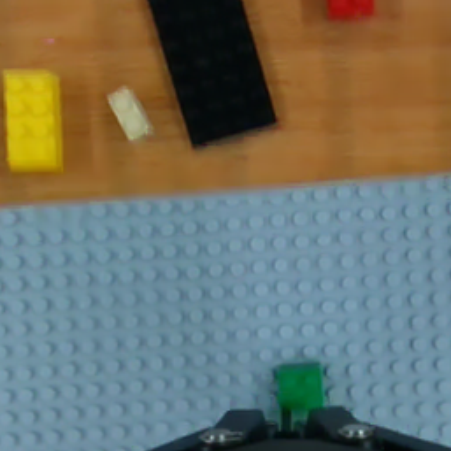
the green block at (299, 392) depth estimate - 28.0 centimeters
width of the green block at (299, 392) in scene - 1.7 centimeters
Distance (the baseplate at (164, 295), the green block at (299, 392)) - 6.0 centimeters
